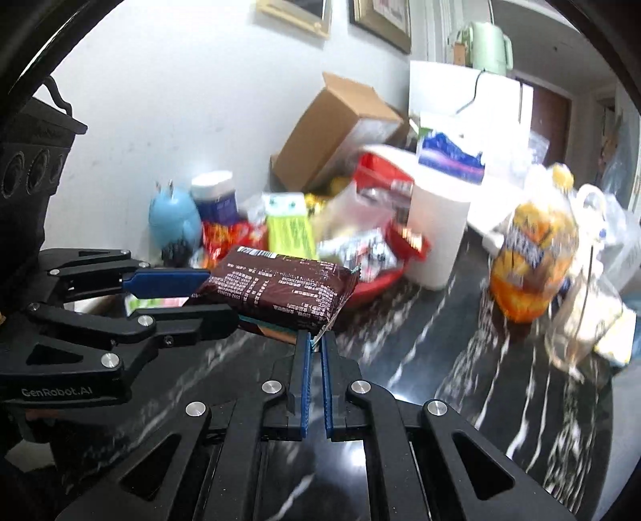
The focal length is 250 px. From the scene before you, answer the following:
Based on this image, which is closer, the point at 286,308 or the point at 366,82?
the point at 286,308

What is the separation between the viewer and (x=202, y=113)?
0.33 meters

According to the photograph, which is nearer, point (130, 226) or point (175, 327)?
point (175, 327)

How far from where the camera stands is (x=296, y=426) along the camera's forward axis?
62 mm

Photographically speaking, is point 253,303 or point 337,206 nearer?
point 253,303

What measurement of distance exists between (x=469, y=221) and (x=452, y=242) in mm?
85

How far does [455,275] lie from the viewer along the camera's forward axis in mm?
324

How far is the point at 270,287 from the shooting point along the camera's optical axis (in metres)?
0.12

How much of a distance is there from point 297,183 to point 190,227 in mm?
242

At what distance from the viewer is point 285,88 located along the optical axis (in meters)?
0.44

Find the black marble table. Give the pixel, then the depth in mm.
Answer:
[461,401], 179 mm

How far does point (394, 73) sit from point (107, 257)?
3.720 feet

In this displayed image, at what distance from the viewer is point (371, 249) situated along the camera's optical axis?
0.23 m

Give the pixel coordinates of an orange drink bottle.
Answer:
[533, 261]

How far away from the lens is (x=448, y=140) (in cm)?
38.2

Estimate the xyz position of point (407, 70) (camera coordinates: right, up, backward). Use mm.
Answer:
(433, 957, -806)

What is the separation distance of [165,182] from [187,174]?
4.5 centimetres

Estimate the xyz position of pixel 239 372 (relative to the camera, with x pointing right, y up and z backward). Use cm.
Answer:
(-7.3, -9.4, -21.6)

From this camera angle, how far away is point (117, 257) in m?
0.12
